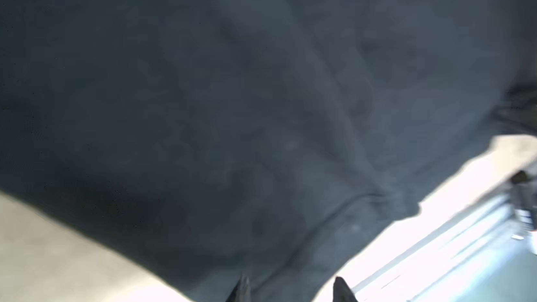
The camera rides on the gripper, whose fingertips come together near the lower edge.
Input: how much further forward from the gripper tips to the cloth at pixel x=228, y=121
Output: 23 mm
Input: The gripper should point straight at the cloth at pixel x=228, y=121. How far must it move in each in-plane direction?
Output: 24 mm left / 63 mm up
